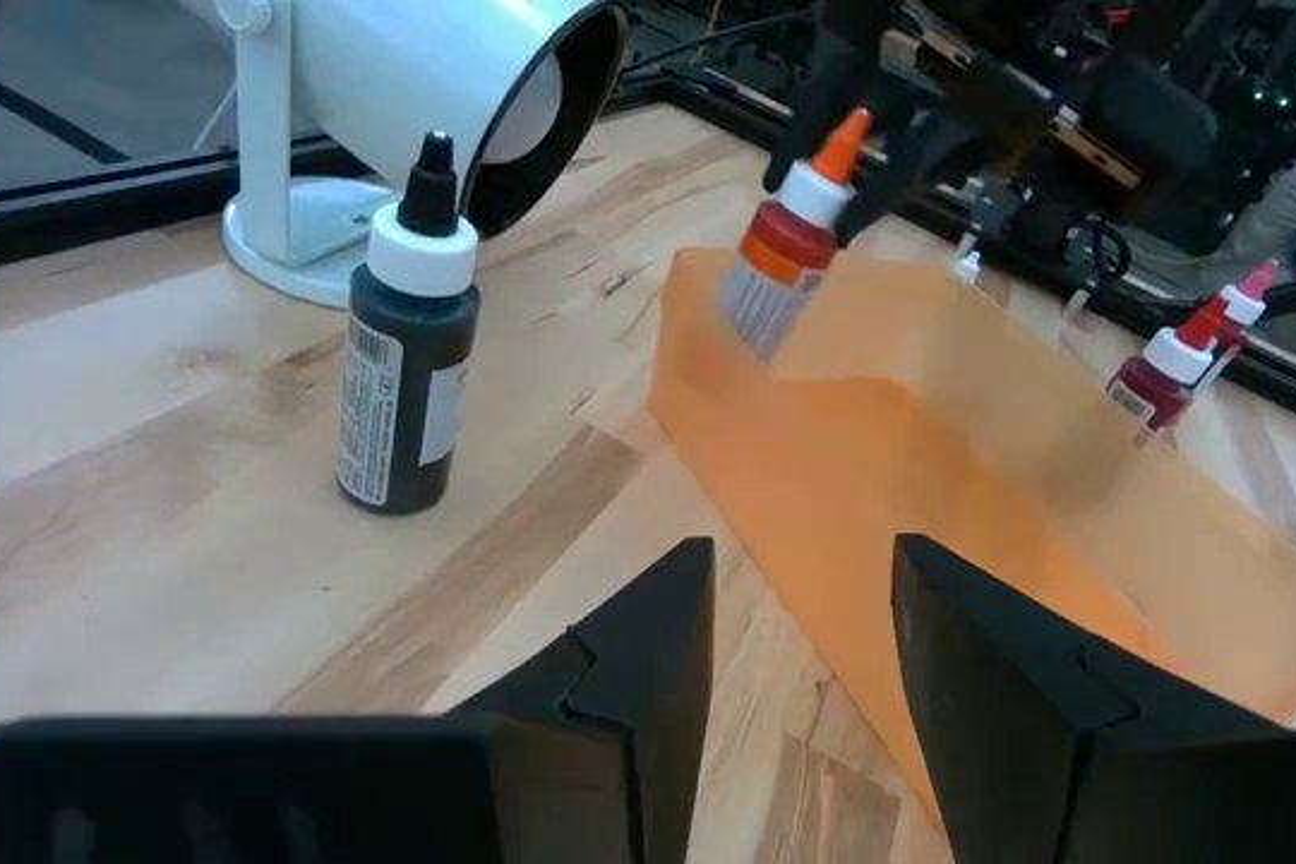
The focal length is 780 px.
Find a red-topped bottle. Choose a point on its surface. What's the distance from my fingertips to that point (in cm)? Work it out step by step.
Where the fingertips would meet: pixel (811, 576), depth ≈ 11.0 cm
Red-topped bottle: pixel (1153, 382), depth ≈ 37.5 cm
Forward = object depth - fingertip depth = 37.5 - 11.0 = 26.5 cm
Right of the fingertips ≈ 19.0 cm
Down from the fingertips ≈ -4.7 cm
Straight-line distance = √(forward² + right² + down²) = √(26.5² + 19.0² + (-4.7)²) = 32.9 cm
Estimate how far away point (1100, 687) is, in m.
0.063
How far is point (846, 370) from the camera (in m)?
0.438
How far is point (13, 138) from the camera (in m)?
1.998
